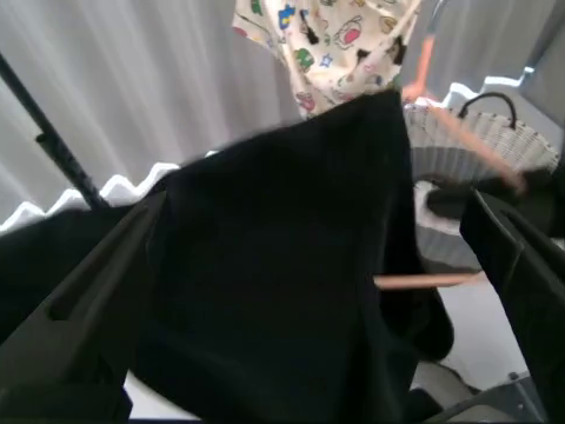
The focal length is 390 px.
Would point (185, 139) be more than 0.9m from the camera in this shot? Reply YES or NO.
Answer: YES
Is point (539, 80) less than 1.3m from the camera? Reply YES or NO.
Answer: NO
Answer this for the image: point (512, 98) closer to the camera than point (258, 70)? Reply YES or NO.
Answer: NO
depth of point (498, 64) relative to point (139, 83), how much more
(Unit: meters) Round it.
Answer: 0.4m
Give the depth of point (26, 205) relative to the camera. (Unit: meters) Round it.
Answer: 1.5m
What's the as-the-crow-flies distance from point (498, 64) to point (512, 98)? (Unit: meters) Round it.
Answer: 0.2m
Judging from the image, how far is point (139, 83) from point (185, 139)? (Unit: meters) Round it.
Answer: 0.3m
